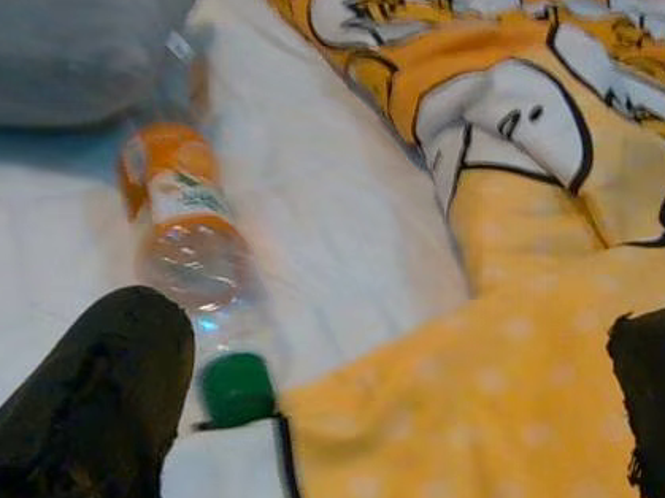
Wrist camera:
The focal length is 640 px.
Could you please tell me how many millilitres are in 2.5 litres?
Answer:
There are 2,500 millilitres in 2.5 litres.
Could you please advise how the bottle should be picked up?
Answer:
Grip it gently around the body, as the thin plastic could crumple if squeezed too hard.
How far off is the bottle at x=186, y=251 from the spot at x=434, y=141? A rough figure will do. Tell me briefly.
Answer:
Estimated: 18 cm.
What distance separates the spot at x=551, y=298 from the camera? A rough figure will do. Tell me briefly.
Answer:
Estimated at 26 cm.
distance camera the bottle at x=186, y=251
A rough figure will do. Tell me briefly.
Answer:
Approximately 30 cm.
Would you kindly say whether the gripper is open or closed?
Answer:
It is open
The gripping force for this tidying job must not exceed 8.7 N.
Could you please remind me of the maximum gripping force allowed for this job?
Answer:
The maximum gripping force allowed is 8.7 N.
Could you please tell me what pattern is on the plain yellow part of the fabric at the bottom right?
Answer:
Pale polka dots
